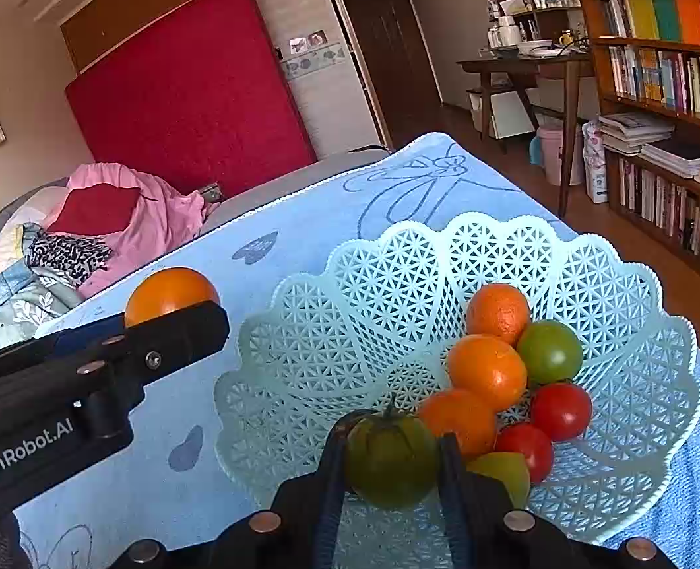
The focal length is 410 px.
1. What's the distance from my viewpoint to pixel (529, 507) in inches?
5 inches
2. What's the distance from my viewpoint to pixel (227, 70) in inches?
109 inches
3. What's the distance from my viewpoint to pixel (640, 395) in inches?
5 inches
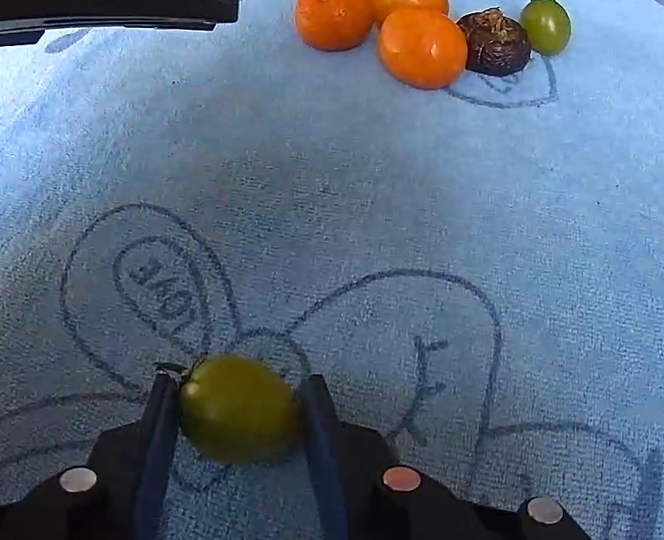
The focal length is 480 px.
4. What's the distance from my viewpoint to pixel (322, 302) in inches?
6 inches
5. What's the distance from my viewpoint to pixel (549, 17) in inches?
8 inches
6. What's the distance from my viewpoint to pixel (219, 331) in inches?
6 inches
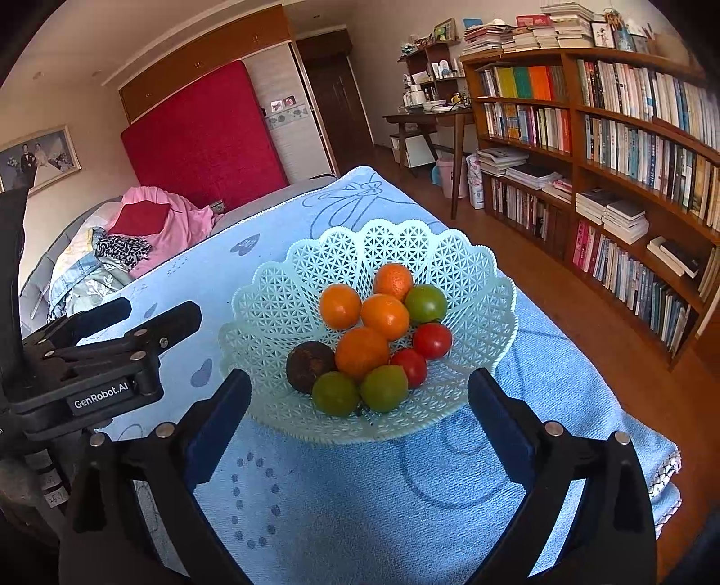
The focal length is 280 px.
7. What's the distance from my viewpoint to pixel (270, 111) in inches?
108 inches
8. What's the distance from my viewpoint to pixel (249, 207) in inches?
83 inches
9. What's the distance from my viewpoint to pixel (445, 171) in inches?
81 inches
